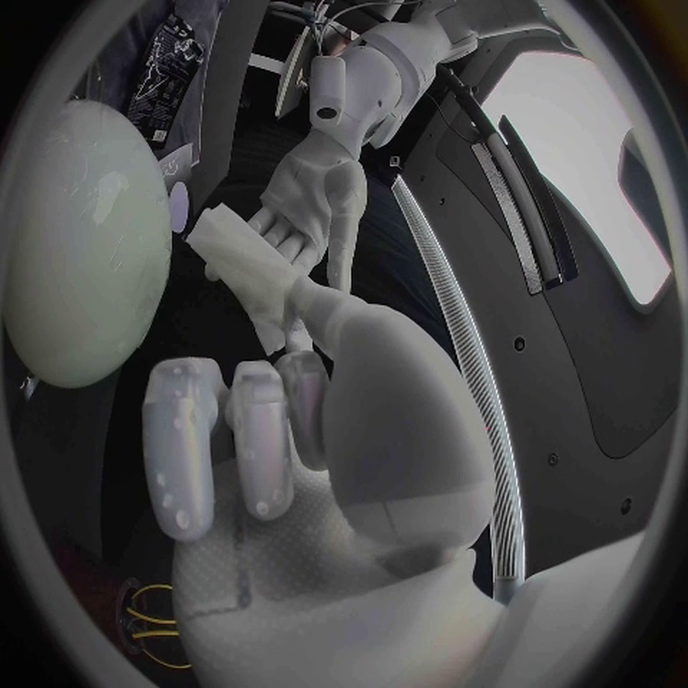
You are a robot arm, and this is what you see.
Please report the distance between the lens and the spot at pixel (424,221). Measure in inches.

73.7 inches

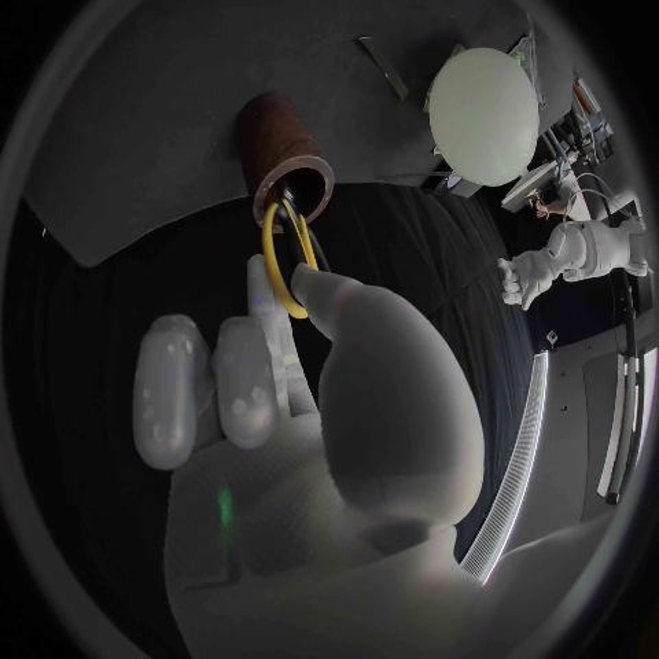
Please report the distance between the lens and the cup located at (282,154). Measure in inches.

5.0 inches

